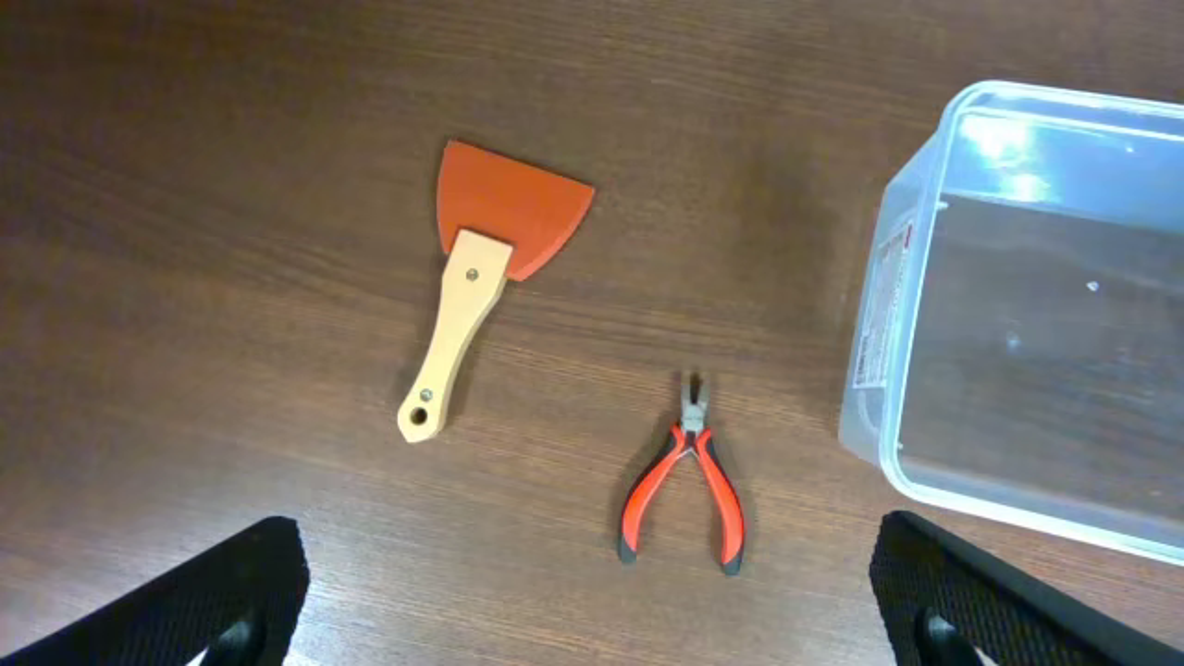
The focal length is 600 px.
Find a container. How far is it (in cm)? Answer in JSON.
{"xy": [1012, 396], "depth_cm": 34.0}
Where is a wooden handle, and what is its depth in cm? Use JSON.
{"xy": [478, 259], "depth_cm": 35.8}
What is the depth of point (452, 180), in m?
0.373
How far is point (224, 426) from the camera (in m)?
0.378
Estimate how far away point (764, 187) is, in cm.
36.3
